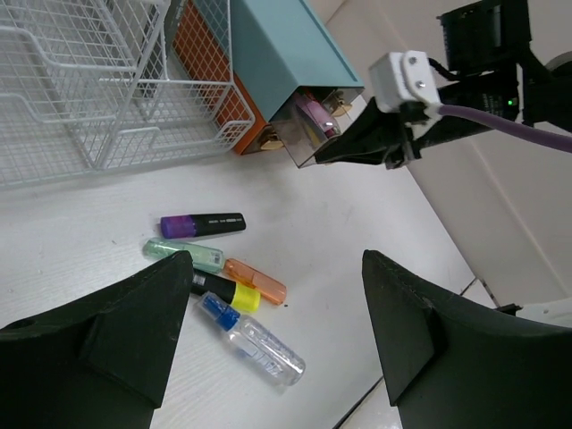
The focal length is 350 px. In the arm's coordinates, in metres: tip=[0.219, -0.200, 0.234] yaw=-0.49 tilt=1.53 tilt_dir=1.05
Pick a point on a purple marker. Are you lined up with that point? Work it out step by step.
Purple marker: pixel (189, 225)
Where the gripper would land, going straight down: (132, 368)
Offset right in the picture ≈ 0.020 m
Offset up in the picture ≈ 0.148 m
Picture right, in the arm's axes = (cos(yaw), sin(yaw)) = (cos(-0.49), sin(-0.49)) = (0.882, -0.471)
Picture up, in the arm's axes = (-sin(yaw), cos(yaw)) = (0.471, 0.882)
Move = offset right * picture right + offset up * picture up = 0.020 * (0.882, -0.471) + 0.148 * (0.471, 0.882) = (0.087, 0.121) m
New position = tip + move = (0.219, -0.200) + (0.087, 0.121) = (0.306, -0.079) m
Length of the move = sqrt(0.087^2 + 0.121^2) = 0.149 m
Lined up (within 0.02 m)? 0.149 >= 0.02, so no
